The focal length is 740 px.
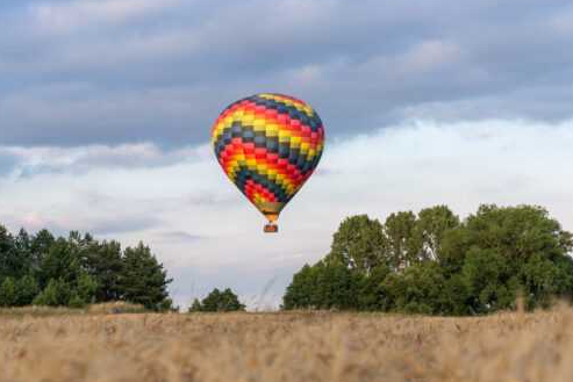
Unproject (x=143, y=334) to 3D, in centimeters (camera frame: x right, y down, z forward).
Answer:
(-187, 189, 967)

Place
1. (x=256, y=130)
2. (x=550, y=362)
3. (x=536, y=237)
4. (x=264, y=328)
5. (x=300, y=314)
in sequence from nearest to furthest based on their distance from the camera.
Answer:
1. (x=550, y=362)
2. (x=264, y=328)
3. (x=300, y=314)
4. (x=256, y=130)
5. (x=536, y=237)

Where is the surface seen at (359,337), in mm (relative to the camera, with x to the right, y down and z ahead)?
(911, 1822, 9243)

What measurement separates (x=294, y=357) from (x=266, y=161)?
4680 centimetres

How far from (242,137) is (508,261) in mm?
38835

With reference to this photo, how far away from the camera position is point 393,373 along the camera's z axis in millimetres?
6181

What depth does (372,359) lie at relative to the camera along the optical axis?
6309mm

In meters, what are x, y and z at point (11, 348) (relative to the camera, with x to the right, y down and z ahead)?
(-2.98, 1.71, 7.97)

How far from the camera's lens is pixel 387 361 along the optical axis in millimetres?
6666

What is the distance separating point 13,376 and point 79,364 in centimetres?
50

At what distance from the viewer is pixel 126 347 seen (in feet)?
22.0

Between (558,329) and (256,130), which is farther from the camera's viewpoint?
(256,130)

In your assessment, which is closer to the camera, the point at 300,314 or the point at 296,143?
the point at 300,314

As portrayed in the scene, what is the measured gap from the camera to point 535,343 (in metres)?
5.93

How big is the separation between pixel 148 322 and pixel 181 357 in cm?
1330

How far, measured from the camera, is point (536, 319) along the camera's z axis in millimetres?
12662

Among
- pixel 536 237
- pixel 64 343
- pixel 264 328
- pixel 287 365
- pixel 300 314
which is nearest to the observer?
pixel 287 365

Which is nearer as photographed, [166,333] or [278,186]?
[166,333]

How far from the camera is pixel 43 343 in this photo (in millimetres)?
6530

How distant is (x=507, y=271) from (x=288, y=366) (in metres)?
76.3

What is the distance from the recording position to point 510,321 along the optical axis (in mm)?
13657

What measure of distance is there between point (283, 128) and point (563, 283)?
1569 inches

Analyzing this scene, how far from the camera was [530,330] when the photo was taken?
31.8ft
